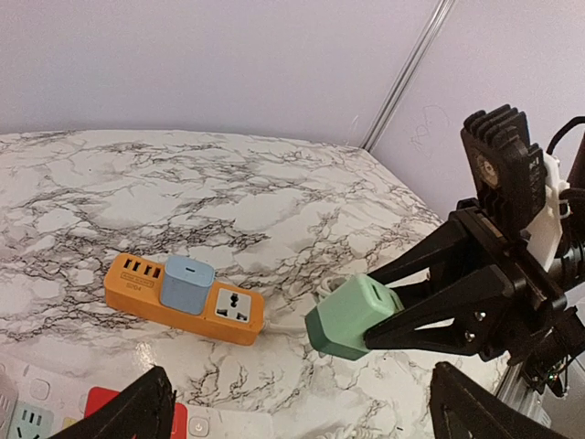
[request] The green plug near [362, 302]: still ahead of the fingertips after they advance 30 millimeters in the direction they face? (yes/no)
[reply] Yes
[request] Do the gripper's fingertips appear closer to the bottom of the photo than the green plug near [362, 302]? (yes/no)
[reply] Yes
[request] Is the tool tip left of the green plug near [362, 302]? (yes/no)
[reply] Yes
